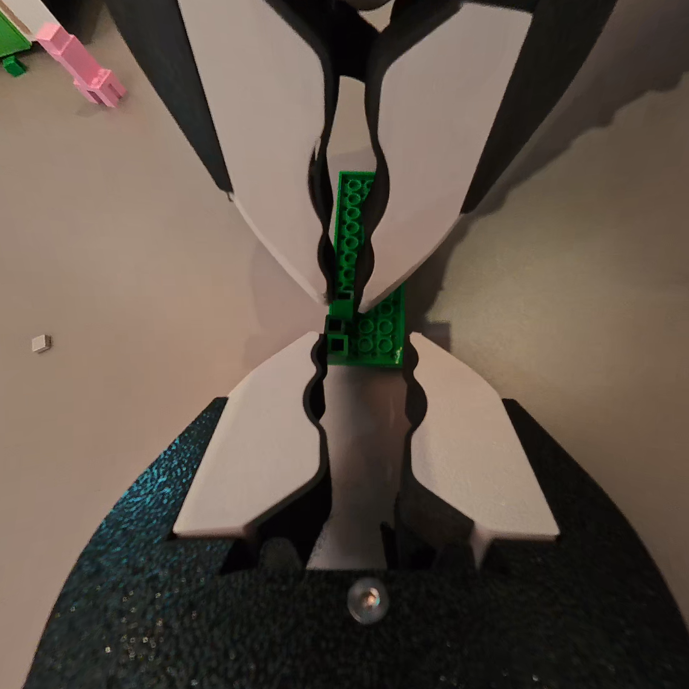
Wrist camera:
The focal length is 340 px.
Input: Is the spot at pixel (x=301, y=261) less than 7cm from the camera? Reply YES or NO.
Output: NO
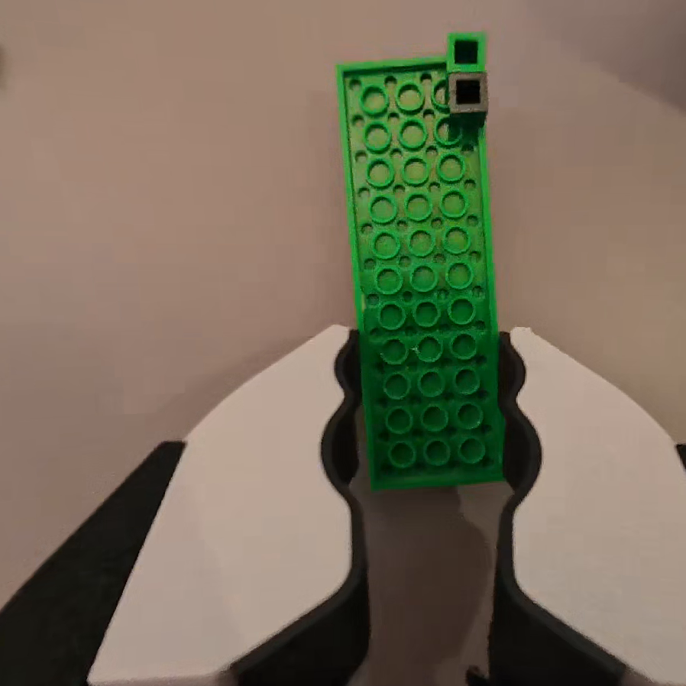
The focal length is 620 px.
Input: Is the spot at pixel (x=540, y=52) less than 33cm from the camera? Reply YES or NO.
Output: YES
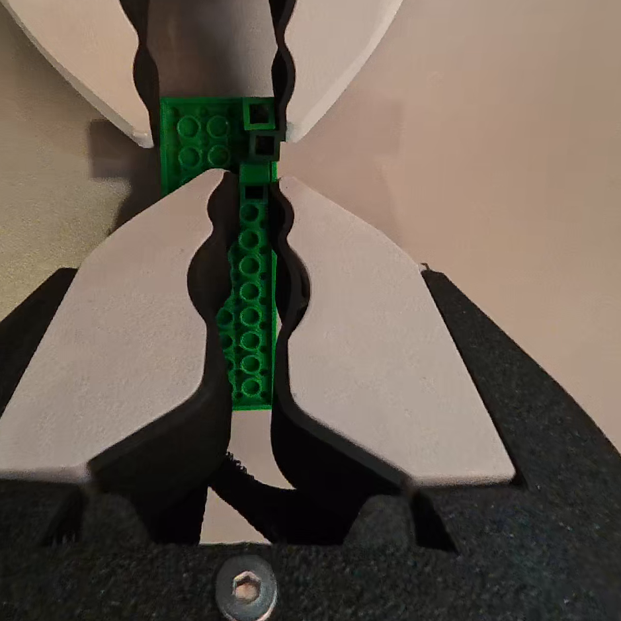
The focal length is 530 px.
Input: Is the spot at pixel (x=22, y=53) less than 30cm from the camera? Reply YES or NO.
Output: YES
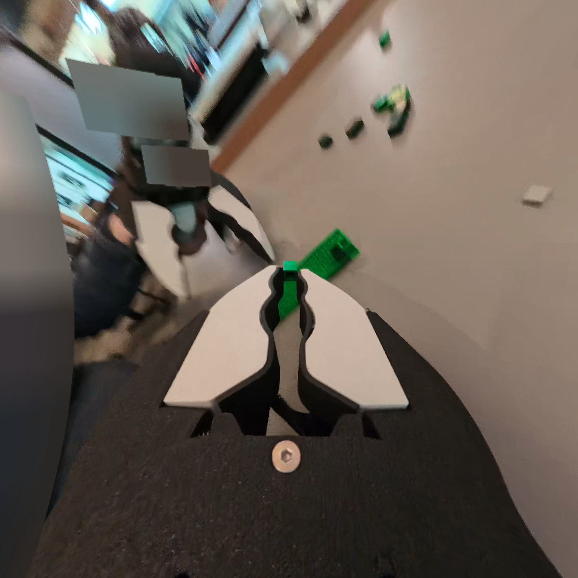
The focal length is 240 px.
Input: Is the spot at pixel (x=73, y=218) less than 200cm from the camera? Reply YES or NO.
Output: NO
